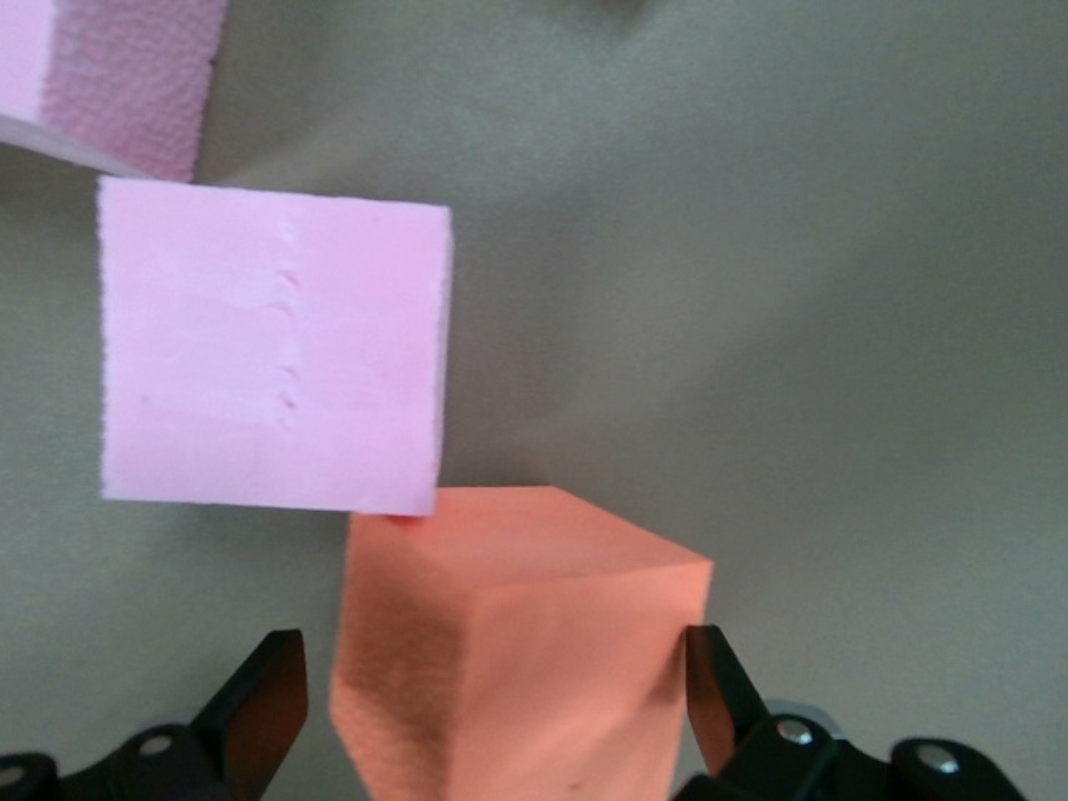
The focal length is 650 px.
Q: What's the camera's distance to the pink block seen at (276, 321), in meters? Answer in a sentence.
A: Along the camera's viewing axis, the pink block seen at (276, 321) is 0.120 meters out.
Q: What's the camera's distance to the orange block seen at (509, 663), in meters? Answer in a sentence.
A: Along the camera's viewing axis, the orange block seen at (509, 663) is 0.121 meters out.
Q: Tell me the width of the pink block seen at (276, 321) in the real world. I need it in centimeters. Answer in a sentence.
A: A gripper closing on the pink block seen at (276, 321) needs an opening of about 6.1 centimeters.
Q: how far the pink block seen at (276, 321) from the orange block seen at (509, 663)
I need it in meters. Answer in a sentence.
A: The 3D distance between the pink block seen at (276, 321) and the orange block seen at (509, 663) comes to 0.077 meters.
